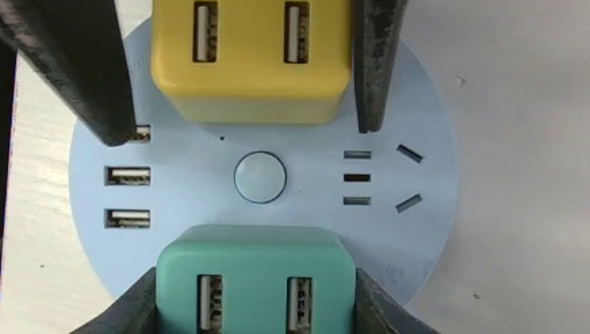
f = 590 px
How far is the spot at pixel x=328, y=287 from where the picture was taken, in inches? 4.5 in, roughly.
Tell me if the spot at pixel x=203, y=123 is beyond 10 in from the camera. No.
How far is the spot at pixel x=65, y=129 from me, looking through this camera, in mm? About 206 mm.
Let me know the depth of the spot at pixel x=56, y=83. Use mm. Somewhere near 120 mm.
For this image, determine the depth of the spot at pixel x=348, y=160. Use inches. Somewhere near 6.3 in.
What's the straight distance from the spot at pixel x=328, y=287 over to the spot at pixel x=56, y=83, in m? Just about 0.070 m.
